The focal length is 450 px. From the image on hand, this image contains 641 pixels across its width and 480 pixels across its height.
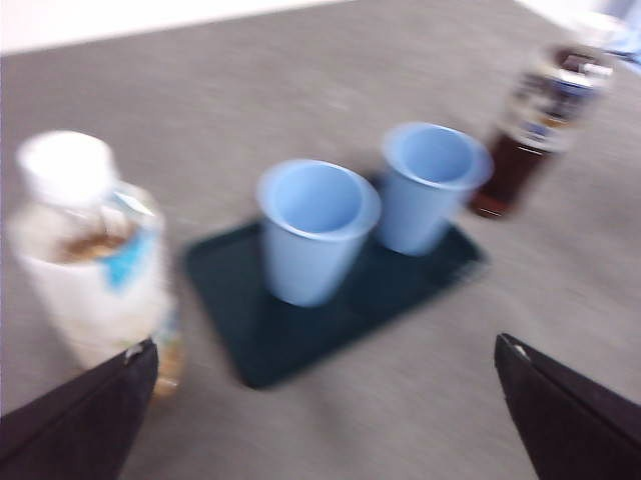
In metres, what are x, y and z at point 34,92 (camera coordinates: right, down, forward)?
(-0.357, -0.181, 0.555)

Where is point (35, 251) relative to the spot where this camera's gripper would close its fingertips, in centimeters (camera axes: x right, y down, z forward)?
(-13.7, -2.5, 8.9)

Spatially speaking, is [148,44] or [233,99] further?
[148,44]

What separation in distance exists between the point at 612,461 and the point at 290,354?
0.311 m

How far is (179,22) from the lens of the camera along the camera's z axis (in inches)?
27.88

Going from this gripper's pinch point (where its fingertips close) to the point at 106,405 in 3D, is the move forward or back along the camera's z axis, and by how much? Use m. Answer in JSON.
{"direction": "back", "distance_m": 0.025}

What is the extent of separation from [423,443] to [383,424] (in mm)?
33

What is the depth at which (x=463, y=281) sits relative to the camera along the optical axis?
0.451 meters

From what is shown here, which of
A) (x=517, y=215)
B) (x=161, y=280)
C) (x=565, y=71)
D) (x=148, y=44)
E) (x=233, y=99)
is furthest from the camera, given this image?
(x=148, y=44)

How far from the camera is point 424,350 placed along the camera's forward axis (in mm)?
397

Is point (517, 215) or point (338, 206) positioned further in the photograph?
point (517, 215)

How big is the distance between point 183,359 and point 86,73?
43.8 cm

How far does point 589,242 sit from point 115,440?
0.539 meters

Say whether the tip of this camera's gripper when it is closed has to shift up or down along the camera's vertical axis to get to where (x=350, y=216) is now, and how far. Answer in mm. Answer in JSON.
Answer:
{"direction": "up", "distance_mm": 50}

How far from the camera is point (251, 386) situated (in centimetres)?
35.3

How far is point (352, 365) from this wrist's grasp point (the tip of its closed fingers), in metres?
0.266

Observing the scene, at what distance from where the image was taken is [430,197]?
1.262 ft

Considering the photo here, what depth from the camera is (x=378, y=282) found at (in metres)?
0.434

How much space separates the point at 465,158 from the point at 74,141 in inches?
12.77

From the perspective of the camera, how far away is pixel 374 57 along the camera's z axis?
28.48 inches

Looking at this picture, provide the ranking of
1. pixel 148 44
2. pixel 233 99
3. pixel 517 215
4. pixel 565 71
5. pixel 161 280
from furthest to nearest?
1. pixel 148 44
2. pixel 233 99
3. pixel 517 215
4. pixel 565 71
5. pixel 161 280

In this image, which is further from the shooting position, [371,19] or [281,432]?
[371,19]

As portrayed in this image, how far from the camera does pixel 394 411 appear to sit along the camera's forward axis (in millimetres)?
359

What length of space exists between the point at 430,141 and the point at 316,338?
210 millimetres

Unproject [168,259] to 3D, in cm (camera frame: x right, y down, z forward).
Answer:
(-14.8, 1.8, 42.2)

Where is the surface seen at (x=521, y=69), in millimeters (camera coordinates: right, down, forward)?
(323, -287, 764)

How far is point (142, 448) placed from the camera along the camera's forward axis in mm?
318
